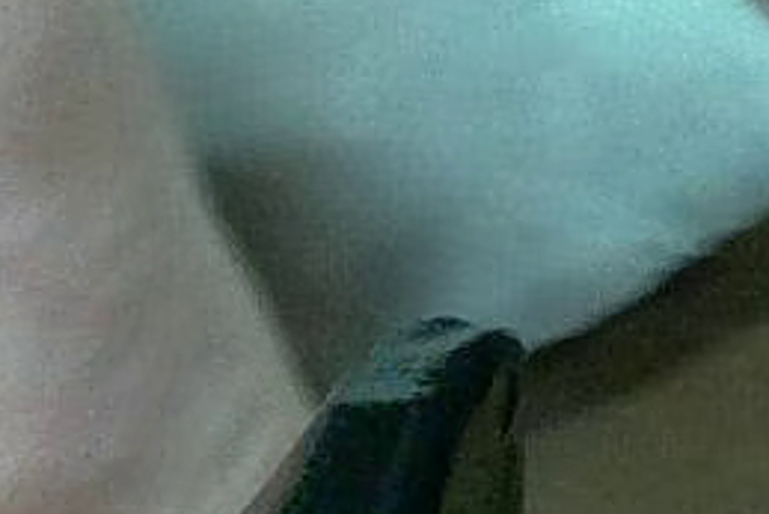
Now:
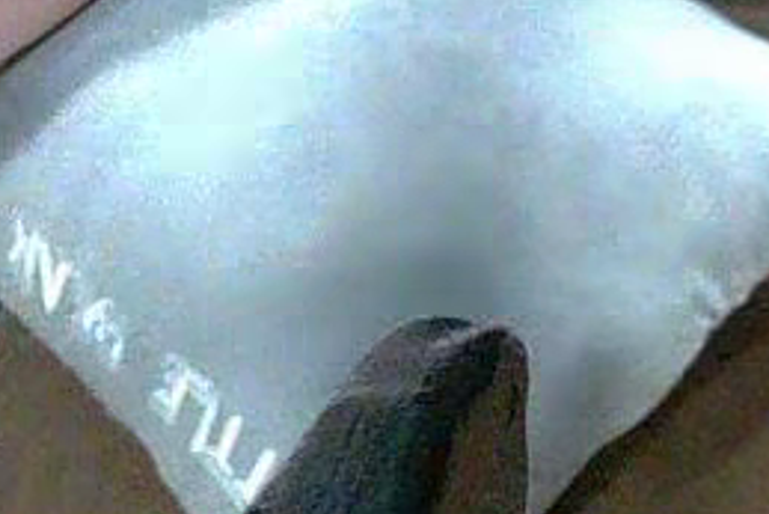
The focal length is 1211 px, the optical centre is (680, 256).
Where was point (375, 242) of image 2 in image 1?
[405, 111]
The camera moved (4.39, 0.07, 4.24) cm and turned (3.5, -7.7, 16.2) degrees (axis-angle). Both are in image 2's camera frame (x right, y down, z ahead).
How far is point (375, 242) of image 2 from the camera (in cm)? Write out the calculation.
Match in image 1: (405, 111)
Lens distortion: small
Without the rotation = (405, 111) rotated by (-3.5, 7.7, -16.2) degrees = (552, 245)
Disparity in x = 552 - 375 = 177 px
Pixels from centre = 552 - 680 = -128 px
Depth = (focal length · move right - pixels from centre · move ahead) / disparity = (1211 · 4.39 - (-128) · 4.24) / 177 = (5316.29 - (-542.72)) / 177 = 5859.01 / 177 = 33.1 cm
